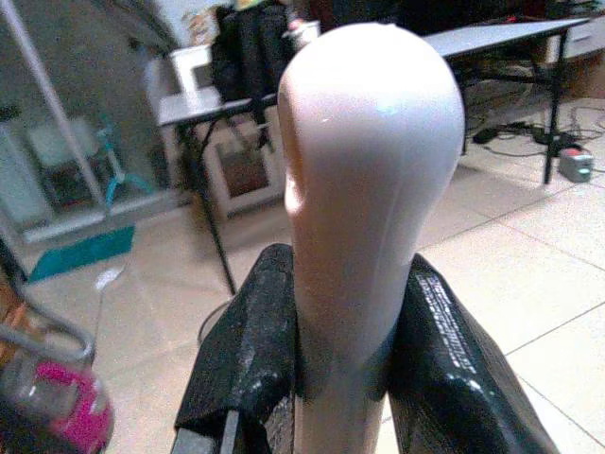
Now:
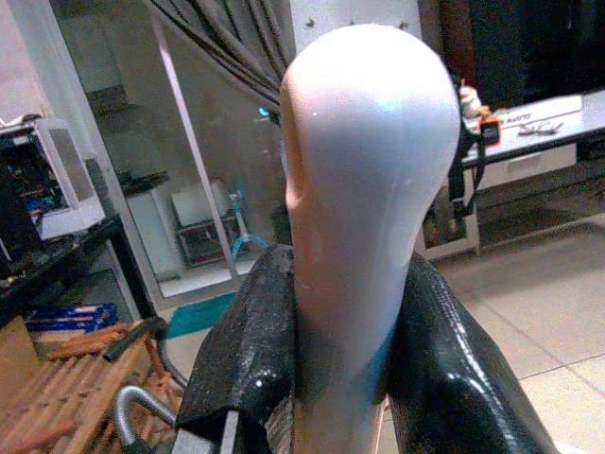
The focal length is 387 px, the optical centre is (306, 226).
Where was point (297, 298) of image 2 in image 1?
on the gripper
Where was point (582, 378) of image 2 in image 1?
hidden
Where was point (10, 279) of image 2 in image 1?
out of view
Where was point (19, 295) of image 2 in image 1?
out of view
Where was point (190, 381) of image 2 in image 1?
on the gripper
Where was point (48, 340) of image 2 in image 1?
out of view
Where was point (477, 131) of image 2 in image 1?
hidden
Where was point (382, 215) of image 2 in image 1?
moved
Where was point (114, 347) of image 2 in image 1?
out of view
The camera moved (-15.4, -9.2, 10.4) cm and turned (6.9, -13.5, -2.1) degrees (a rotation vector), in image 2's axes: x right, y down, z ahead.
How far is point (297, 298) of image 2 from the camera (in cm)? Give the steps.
In image 1: it moves with the camera, so can't triangulate
Depth by eye ≈ 6.9 cm
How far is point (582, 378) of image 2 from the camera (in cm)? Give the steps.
In image 1: hidden, so can't triangulate
Depth by eye ≈ 110.4 cm
